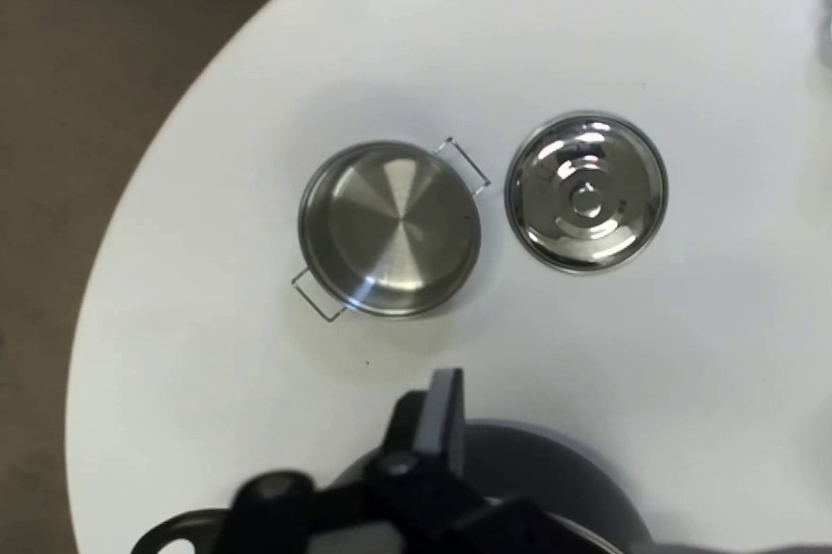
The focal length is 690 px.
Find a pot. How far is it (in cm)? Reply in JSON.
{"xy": [390, 229], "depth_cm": 40.8}
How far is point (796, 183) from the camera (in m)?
0.401
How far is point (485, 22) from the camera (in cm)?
38.2
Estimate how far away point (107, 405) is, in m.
0.479
